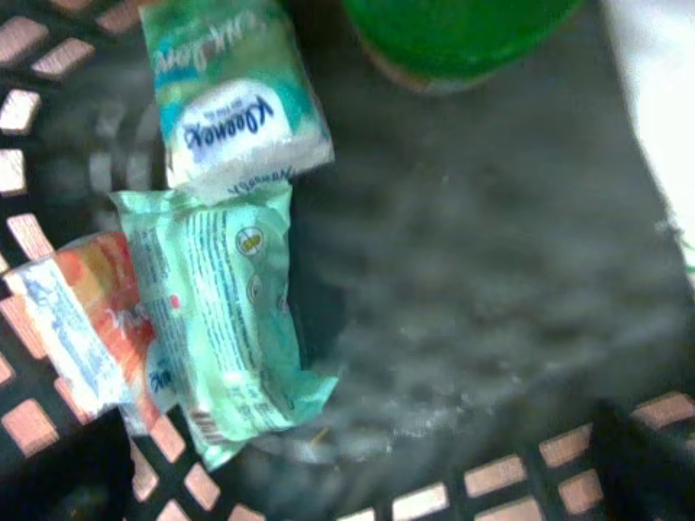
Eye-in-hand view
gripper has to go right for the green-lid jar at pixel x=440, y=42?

yes

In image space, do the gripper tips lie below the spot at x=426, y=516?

no

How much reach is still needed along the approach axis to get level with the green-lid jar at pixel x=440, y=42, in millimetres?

49

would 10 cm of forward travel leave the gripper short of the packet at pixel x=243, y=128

no

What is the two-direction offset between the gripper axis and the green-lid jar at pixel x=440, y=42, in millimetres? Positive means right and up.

19, 70

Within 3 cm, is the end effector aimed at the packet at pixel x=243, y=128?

no

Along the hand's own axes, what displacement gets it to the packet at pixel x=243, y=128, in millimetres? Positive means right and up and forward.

-37, 45, 79

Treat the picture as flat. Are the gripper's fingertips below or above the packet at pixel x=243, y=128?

below

